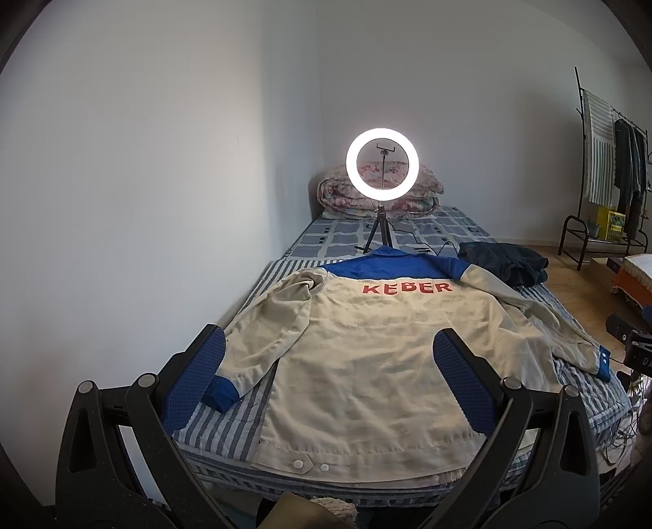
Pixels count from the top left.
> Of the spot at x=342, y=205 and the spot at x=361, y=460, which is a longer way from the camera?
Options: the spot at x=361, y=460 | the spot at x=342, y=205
the spot at x=342, y=205
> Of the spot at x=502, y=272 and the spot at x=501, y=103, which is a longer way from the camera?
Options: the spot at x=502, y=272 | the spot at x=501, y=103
the spot at x=501, y=103
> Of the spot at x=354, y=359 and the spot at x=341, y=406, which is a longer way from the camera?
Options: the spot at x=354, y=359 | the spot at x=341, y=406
the spot at x=354, y=359
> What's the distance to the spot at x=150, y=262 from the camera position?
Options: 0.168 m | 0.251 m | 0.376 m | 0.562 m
0.376 m
